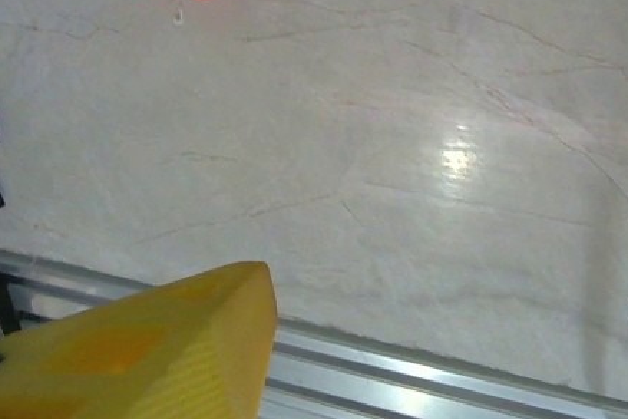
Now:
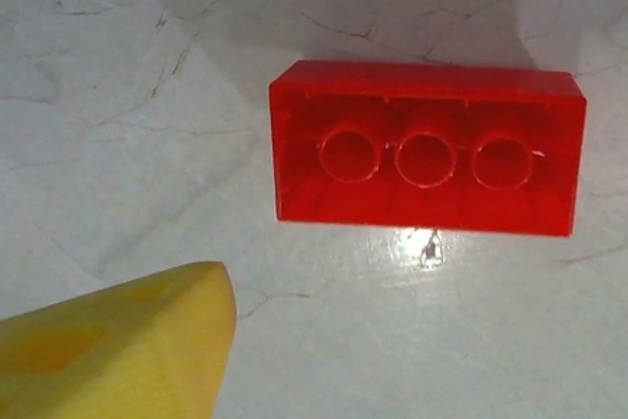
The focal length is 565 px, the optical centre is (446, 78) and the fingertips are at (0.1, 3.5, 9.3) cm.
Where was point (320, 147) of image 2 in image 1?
out of view
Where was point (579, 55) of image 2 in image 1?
out of view
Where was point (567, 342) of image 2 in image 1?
[251, 94]
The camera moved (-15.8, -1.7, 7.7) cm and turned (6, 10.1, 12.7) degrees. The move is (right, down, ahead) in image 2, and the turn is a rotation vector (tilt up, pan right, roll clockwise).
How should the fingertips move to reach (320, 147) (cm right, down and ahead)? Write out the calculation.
In image 1: out of view, so can't triangulate
Estimated depth: about 11.6 cm
Right of the camera = (x - centre x) * depth / focal length = (320 - 446) * 11.6 / 565 = -2.6 cm
Down from the camera = (y - centre y) * depth / focal length = (147 - 78) * 11.6 / 565 = 1.4 cm
From the fingertips = (right, down, depth) - fingertips = (-2.6, 1.4, 11.6) - (0.1, 3.5, 9.3) = (-2.7, -2.1, 2.3) cm
Would the fingertips close on that exact spot? no
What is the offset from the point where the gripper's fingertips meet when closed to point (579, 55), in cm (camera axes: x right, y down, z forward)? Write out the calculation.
In image 1: out of view, so can't triangulate
Estimated depth: about 13.2 cm
Right of the camera = (x - centre x) * depth / focal length = (579 - 446) * 13.2 / 565 = 3.1 cm
Down from the camera = (y - centre y) * depth / focal length = (55 - 78) * 13.2 / 565 = -0.5 cm
From the fingertips = (right, down, depth) - fingertips = (3.1, -0.5, 13.2) - (0.1, 3.5, 9.3) = (3.0, -4.0, 3.9) cm
Would the fingertips close on that exact spot? no
